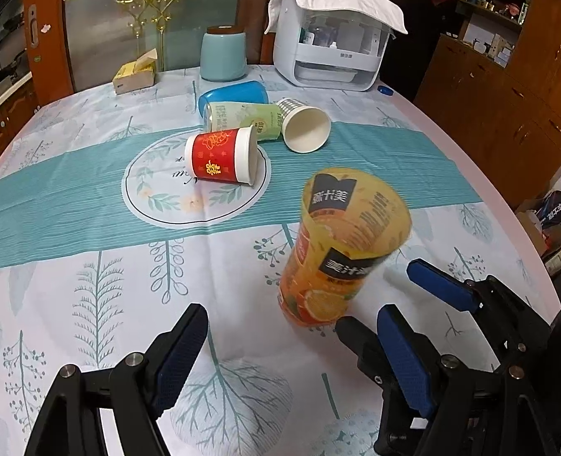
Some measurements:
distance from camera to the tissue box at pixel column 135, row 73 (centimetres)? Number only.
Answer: 45
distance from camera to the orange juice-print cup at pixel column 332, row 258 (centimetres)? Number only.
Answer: 13
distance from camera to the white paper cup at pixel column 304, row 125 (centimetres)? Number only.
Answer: 35
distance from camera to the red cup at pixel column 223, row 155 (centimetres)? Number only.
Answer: 27
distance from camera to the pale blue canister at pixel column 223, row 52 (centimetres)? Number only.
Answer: 47
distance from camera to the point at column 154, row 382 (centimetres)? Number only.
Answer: 6
